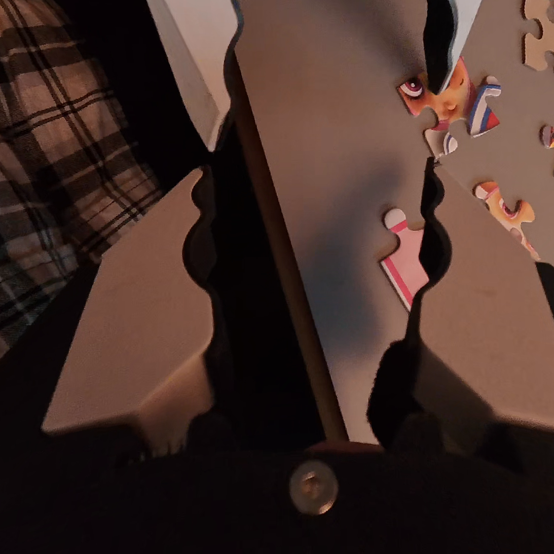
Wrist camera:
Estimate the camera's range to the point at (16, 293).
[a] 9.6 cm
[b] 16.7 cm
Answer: [b]
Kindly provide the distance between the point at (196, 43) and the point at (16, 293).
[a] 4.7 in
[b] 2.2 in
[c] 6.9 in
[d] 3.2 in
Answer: [a]
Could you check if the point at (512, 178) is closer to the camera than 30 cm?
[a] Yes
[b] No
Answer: [a]
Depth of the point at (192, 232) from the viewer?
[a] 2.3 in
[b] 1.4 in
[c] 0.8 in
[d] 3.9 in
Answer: [d]
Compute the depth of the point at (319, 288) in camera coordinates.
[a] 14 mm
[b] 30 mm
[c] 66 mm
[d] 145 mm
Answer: [d]
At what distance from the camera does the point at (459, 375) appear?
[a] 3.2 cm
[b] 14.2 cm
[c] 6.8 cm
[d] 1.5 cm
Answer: [c]
